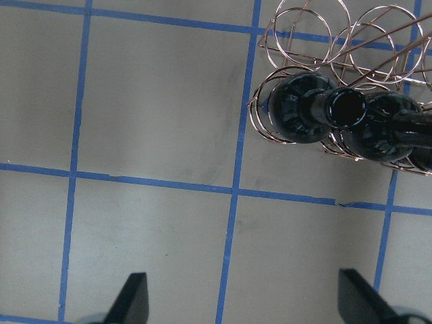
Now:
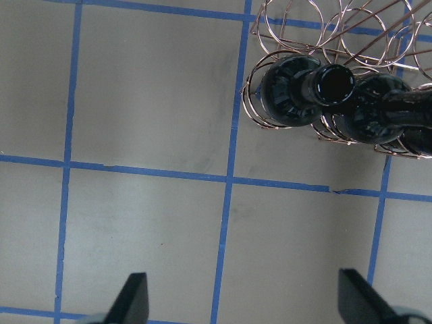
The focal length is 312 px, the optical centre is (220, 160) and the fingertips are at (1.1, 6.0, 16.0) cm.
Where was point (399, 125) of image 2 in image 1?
[408, 145]
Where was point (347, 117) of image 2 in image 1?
[356, 134]
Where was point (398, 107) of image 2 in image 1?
[408, 128]
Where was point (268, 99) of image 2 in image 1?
[276, 115]
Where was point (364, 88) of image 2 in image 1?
[374, 106]
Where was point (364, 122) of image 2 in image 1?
[372, 140]
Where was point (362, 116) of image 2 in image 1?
[370, 134]
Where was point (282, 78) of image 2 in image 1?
[291, 96]
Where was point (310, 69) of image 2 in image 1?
[321, 89]
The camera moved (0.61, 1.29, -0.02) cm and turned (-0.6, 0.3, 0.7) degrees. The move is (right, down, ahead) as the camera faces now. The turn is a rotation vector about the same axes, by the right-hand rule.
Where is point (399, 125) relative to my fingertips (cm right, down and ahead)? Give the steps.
Match in image 1: (408, 145)
Lens distortion: small
Corrected for the turn = (408, 145) rotated by (0.6, -0.3, -0.7) degrees = (406, 139)
Parallax in y = 139 - 125 = 14 px
Pixels from centre = 139 - 160 = -21 px
Depth = (focal length × move down - pixels from centre × move ahead) / parallax = (312 × 1.29 - (-21) × (-0.02)) / 14 = (402.48 - 0.42) / 14 = 402.06 / 14 = 28.7 cm
Right of the camera = (x - centre x) × depth / focal length = (399 - 220) × 28.7 / 312 = 16.5 cm
Down from the camera = (y - centre y) × depth / focal length = (125 - 160) × 28.7 / 312 = -3.2 cm
Offset = (right, down, depth) - fingertips = (16.5, -3.2, 28.7) - (1.1, 6.0, 16.0) = (15.4, -9.2, 12.7) cm
Would closing now pinch that exact spot? no
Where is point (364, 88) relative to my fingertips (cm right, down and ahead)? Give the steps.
Match in image 1: (374, 106)
Lens distortion: small
Corrected for the turn = (374, 106) rotated by (0.6, -0.3, -0.7) degrees = (372, 101)
Parallax in y = 101 - 88 = 13 px
Pixels from centre = 101 - 160 = -59 px
Depth = (focal length × move down - pixels from centre × move ahead) / parallax = (312 × 1.29 - (-59) × (-0.02)) / 13 = (402.48 - 1.18) / 13 = 401.3 / 13 = 30.9 cm
Right of the camera = (x - centre x) × depth / focal length = (364 - 220) × 30.9 / 312 = 14.3 cm
Down from the camera = (y - centre y) × depth / focal length = (88 - 160) × 30.9 / 312 = -7.1 cm
Offset = (right, down, depth) - fingertips = (14.3, -7.1, 30.9) - (1.1, 6.0, 16.0) = (13.2, -13.1, 14.9) cm
Would closing now pinch that exact spot? no
